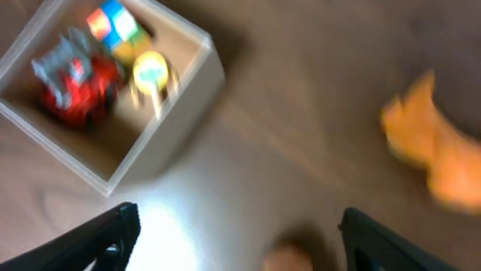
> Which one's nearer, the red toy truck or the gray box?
red toy truck
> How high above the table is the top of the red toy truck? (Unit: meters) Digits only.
0.101
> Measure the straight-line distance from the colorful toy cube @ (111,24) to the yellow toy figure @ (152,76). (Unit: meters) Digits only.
0.080
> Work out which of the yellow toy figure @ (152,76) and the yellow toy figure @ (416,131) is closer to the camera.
yellow toy figure @ (416,131)
